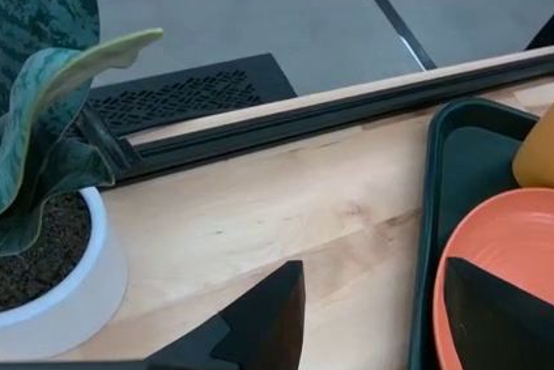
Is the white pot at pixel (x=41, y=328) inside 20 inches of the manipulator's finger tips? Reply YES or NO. YES.
